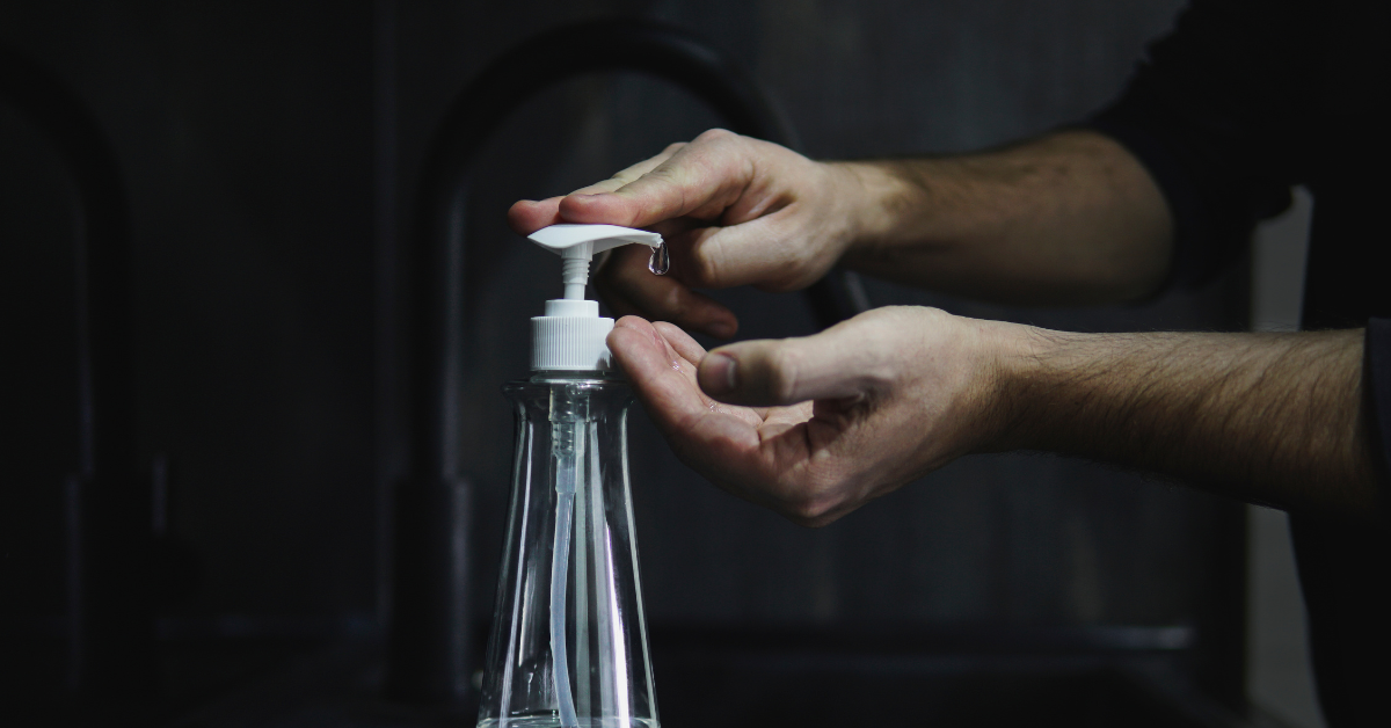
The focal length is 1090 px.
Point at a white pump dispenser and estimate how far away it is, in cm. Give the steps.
Location: (573, 311)
Edge pixels: (559, 371), (594, 226)
Size in pixels = √((594 − 559)² + (371 − 226)²) = 149 px
Physical size ≈ 7.5 cm
Depth = focal length × physical size ÷ size in pixels = 1090 × 7.5 ÷ 149 = 54.9 cm
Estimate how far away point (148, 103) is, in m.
0.765
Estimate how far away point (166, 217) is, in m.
0.797
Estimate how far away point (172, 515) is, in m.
0.812
